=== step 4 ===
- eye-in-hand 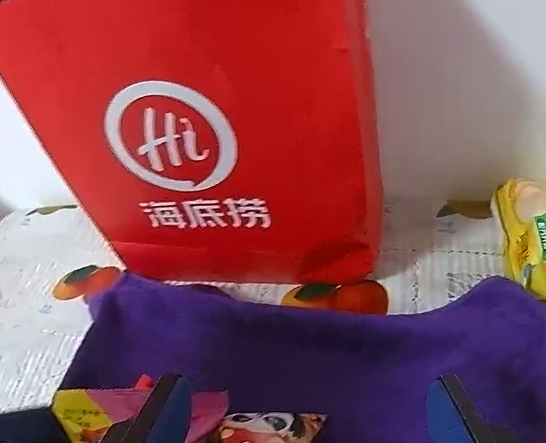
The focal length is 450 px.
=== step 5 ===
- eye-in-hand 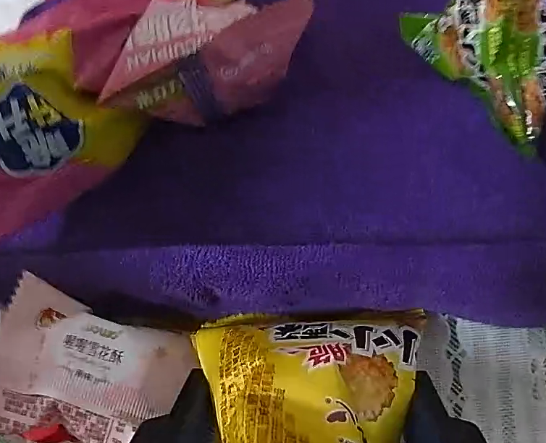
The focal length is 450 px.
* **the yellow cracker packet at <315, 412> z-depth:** 3.5 in
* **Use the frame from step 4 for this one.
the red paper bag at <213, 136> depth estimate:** 10.0 in
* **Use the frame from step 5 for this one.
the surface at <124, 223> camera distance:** 6.9 in
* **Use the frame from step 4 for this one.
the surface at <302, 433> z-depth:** 9.2 in
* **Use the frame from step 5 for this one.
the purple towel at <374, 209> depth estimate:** 5.9 in
